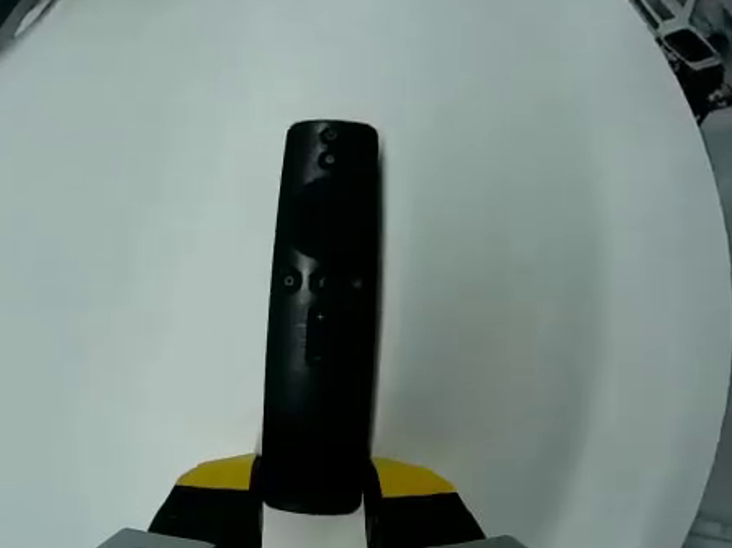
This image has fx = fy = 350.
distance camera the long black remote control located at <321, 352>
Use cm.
10.7 centimetres

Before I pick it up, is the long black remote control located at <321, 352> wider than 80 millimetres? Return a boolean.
false

